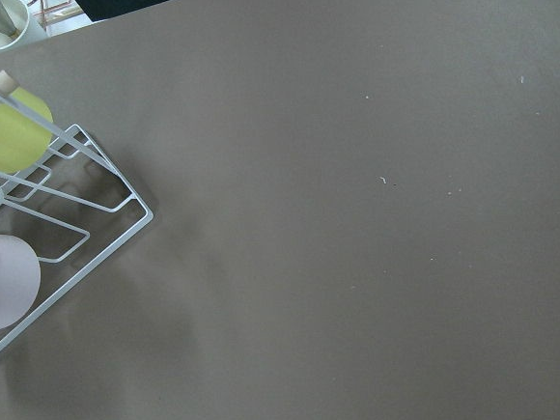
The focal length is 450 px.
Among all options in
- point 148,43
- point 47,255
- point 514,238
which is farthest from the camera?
point 148,43

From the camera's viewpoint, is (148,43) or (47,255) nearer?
(47,255)

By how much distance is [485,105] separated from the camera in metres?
0.432

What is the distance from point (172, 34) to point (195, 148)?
13.8 centimetres

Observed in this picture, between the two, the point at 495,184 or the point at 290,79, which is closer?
the point at 495,184

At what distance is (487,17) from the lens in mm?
454

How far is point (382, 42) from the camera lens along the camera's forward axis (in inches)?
18.16

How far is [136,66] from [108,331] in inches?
11.03

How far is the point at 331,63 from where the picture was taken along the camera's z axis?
18.20 inches

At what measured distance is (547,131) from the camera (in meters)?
0.419

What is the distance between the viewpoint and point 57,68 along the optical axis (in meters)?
0.501

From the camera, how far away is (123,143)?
46.9cm

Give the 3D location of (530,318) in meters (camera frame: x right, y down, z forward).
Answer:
(0.213, 0.092, 0.382)

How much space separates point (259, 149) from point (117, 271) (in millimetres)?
184

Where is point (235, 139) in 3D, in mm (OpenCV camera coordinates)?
(-45, -71, 454)

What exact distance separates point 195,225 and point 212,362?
5.09 inches

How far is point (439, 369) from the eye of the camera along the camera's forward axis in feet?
1.250

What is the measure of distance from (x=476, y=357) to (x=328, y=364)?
0.409 ft

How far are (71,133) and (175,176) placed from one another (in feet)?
0.400

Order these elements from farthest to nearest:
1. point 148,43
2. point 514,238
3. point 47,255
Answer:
point 148,43 > point 47,255 > point 514,238

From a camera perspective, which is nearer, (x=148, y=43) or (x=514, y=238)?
(x=514, y=238)

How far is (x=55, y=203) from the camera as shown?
0.460 m

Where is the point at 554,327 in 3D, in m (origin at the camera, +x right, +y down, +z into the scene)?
(0.232, 0.099, 0.378)
